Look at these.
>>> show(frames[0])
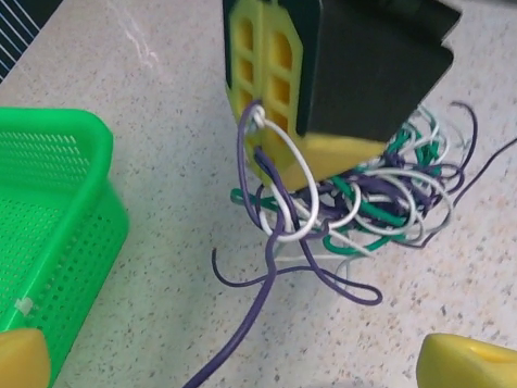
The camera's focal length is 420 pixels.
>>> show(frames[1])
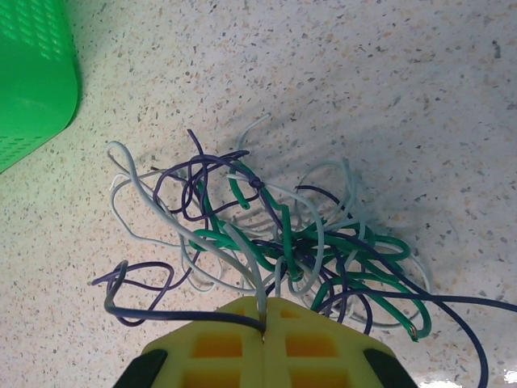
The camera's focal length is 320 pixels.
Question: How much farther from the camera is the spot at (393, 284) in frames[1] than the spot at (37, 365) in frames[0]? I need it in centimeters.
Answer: 5.6

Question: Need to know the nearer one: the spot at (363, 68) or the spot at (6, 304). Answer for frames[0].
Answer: spot at (363, 68)

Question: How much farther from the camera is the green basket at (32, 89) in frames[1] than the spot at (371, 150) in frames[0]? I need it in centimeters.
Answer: 6.4

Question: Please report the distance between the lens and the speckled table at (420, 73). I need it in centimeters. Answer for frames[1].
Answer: 14.3

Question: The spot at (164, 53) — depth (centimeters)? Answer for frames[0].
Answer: 50.9

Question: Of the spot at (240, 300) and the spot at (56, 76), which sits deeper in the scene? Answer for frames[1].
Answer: spot at (56, 76)

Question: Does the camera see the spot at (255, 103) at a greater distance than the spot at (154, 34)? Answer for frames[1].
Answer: no

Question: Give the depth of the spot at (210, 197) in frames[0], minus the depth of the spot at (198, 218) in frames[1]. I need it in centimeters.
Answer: 18.2

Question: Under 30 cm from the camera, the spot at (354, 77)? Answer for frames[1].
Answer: yes

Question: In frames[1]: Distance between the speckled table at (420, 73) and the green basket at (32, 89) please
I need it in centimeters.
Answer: 22.7

